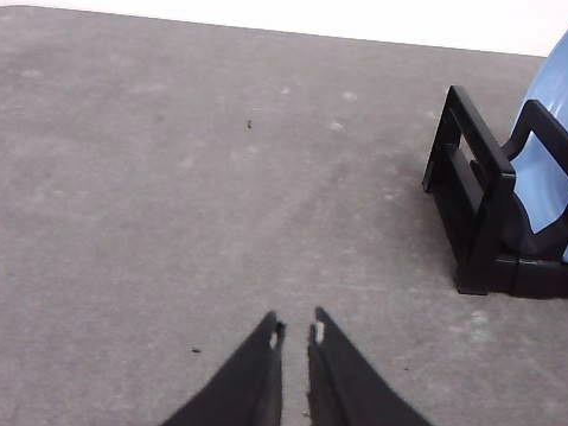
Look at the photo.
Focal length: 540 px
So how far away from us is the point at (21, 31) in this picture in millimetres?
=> Somewhere near 618 millimetres.
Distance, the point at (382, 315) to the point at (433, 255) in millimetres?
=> Approximately 68 millimetres.
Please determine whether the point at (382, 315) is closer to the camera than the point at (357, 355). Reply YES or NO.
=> NO
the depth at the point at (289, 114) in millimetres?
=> 493 millimetres from the camera.
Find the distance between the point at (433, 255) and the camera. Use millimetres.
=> It's roughly 336 millimetres from the lens.
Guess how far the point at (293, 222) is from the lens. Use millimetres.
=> Approximately 352 millimetres.
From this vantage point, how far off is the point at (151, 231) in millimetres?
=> 332 millimetres or so.
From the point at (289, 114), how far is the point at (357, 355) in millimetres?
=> I'd say 407 millimetres.
